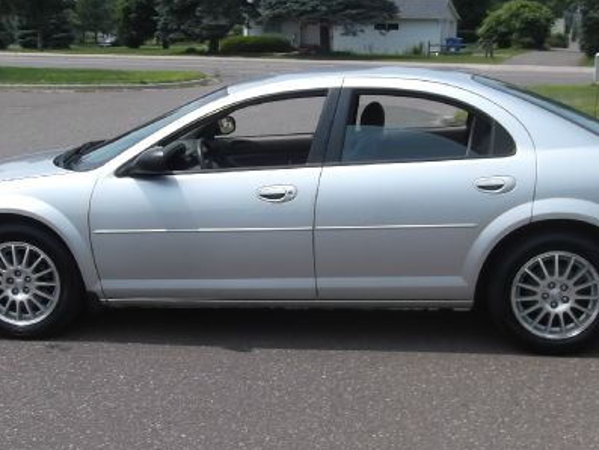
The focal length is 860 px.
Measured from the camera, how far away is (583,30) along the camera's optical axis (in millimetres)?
45749

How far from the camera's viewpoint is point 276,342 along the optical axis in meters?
5.00

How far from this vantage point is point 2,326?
504cm

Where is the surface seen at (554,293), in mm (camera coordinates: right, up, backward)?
(1383, -372, -4659)

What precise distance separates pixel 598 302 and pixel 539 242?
1.53 ft

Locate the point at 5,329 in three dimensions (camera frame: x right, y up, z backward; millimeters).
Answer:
(-1716, -612, -5046)

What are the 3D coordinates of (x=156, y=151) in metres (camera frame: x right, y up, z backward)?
(-0.79, 0.40, -4.79)

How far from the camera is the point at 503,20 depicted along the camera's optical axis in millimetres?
66832

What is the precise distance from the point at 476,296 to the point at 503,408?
873 millimetres

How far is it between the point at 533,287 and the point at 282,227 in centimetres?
140

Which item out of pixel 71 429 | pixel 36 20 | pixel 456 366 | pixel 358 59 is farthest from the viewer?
pixel 36 20

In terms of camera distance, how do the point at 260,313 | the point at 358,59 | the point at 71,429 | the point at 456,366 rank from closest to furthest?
the point at 71,429
the point at 456,366
the point at 260,313
the point at 358,59

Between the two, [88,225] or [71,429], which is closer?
[71,429]

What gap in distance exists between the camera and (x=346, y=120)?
191 inches

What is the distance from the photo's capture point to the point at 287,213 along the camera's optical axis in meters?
4.70

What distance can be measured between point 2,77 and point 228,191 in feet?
75.1

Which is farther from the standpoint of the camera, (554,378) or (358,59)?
(358,59)

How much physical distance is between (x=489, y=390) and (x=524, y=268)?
2.45ft

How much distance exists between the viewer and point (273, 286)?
4.81 m

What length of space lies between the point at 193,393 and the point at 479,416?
4.56ft

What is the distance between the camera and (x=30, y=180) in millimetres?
4987

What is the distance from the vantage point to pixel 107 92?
22.7 meters

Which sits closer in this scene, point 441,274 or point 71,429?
point 71,429
